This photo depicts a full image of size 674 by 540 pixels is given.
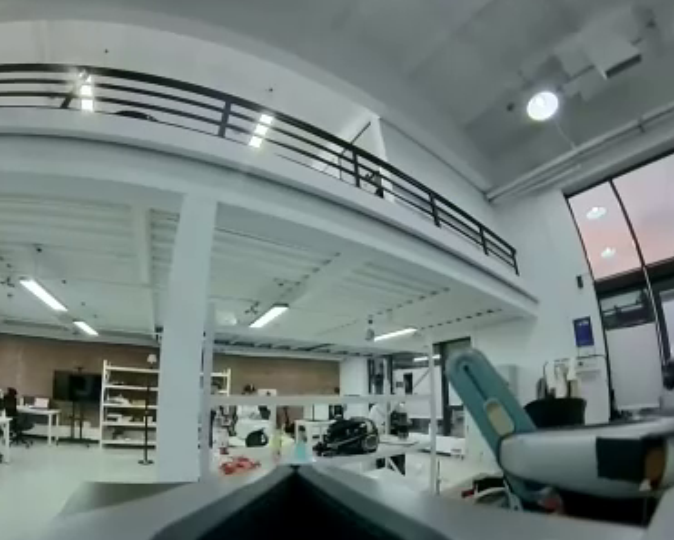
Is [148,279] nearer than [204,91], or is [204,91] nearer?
[204,91]

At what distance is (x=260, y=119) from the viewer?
2.377m

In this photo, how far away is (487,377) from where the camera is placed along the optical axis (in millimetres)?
147

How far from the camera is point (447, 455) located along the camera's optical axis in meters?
4.606

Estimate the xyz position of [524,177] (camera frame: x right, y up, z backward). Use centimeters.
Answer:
(335.7, 178.0, -466.1)

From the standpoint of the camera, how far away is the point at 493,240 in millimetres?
4567

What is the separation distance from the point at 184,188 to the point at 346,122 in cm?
374.3

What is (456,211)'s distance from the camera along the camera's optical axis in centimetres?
385.5

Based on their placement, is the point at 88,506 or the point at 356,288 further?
the point at 356,288

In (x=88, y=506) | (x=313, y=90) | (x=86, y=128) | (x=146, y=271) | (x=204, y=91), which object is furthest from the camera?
(x=313, y=90)

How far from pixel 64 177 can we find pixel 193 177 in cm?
75.2

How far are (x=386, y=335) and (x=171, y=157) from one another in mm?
4483

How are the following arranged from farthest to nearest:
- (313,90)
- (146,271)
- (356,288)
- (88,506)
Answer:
(313,90)
(356,288)
(146,271)
(88,506)

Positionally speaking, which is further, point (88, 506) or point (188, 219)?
point (188, 219)

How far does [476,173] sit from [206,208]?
15.713 feet

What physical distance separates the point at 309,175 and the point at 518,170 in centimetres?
488.8

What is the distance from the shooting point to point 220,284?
3268mm

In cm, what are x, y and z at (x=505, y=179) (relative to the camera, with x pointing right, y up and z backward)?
(328.3, 186.8, -514.9)

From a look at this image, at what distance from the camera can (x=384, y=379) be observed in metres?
2.322

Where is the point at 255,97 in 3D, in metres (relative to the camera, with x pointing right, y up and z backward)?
(-1.323, 3.127, -4.556)

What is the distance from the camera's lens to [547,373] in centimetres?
370.4

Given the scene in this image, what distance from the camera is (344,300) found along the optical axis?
162.59 inches

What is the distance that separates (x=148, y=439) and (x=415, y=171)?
6.617 meters
